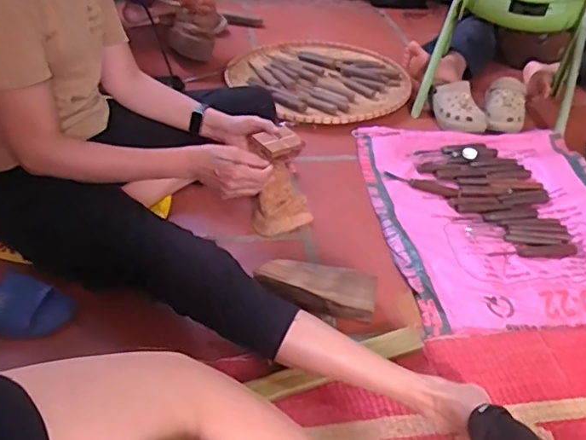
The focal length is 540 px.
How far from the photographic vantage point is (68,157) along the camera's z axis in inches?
30.32

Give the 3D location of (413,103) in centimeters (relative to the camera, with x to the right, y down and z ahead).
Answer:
(30.7, -29.6, 139.2)

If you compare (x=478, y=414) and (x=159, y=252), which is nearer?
(x=478, y=414)

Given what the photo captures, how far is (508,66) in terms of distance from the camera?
163.2 centimetres

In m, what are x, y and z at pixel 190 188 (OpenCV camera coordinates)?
(-0.203, -0.061, 1.069)

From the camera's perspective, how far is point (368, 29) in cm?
176.7

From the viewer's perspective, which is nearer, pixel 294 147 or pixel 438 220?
pixel 294 147

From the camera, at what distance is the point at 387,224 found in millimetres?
1046

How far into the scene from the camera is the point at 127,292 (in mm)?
774

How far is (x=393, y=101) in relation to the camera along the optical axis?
1419mm

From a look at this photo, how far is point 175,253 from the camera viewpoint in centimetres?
76.0

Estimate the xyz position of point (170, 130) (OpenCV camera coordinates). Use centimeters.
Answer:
(-22.8, -16.7, 100.9)

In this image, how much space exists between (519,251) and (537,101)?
0.625 metres

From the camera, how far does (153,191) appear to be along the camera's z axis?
3.288 ft

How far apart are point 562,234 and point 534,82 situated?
0.577 meters

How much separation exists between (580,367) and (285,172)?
0.575 m

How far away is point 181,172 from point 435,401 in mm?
475

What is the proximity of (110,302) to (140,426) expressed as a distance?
53.2 centimetres

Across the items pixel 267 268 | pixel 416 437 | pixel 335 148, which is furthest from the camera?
pixel 335 148

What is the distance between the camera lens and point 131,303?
775 millimetres

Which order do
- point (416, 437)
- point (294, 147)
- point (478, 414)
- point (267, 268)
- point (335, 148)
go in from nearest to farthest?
point (478, 414)
point (416, 437)
point (267, 268)
point (294, 147)
point (335, 148)

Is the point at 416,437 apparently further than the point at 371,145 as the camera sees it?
No

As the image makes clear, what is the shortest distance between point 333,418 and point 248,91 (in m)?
0.682
